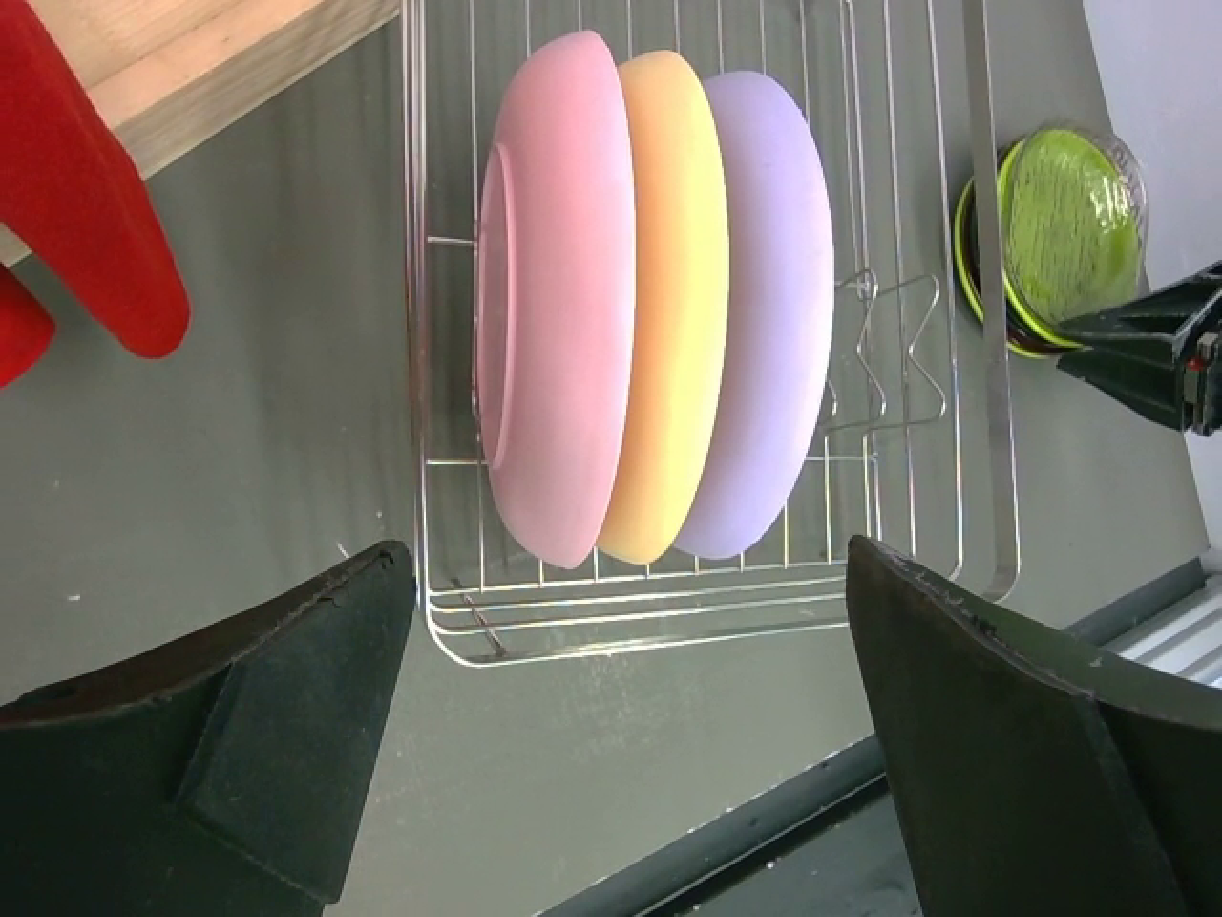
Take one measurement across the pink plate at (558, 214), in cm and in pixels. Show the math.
Physical span ≈ 17.3 cm
Opposite edges: (548, 562), (564, 37)
Span in pixels = √((564 - 548)² + (562 - 37)²) = 525 px
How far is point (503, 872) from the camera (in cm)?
38.5
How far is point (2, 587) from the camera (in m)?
0.308
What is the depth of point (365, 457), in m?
0.369
